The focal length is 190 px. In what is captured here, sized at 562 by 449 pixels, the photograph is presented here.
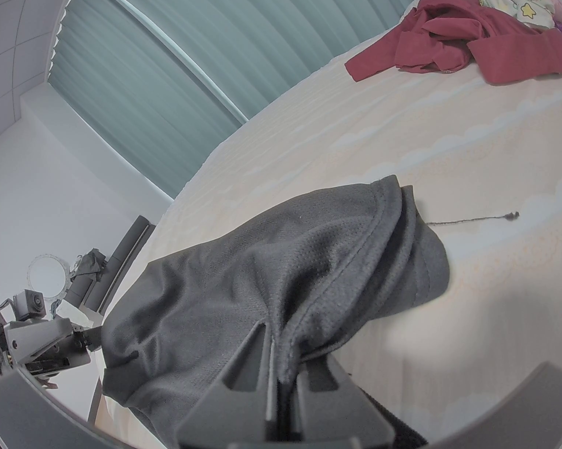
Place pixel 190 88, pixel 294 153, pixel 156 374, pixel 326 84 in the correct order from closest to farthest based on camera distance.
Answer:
1. pixel 156 374
2. pixel 294 153
3. pixel 326 84
4. pixel 190 88

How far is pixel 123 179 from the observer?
1824 millimetres

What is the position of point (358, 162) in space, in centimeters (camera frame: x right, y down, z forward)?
(7.0, -5.6, 16.0)

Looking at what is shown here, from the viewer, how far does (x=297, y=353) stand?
0.201ft

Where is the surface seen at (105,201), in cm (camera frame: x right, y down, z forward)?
(-195.5, -24.8, 162.6)

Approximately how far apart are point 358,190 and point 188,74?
1.775 m

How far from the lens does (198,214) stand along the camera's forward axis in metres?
0.409

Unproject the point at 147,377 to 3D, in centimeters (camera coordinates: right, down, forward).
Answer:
(-12.3, 14.4, 12.3)

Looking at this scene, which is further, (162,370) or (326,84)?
(326,84)

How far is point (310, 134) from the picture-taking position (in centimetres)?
27.7

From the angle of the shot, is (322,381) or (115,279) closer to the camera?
(322,381)

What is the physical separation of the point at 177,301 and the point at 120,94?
227.8 cm

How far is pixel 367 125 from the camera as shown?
0.611 ft

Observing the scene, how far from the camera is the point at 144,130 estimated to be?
1.575 meters

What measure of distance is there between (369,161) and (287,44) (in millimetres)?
1440

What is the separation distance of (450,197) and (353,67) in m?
0.351

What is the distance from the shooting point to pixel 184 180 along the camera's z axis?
2.056 meters

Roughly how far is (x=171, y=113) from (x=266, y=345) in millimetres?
2003

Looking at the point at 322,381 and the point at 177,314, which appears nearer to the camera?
the point at 322,381

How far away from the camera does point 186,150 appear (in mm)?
1746

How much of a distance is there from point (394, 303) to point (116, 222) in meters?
2.510

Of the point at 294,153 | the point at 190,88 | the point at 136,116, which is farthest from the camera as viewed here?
the point at 136,116

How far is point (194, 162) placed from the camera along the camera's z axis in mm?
1849
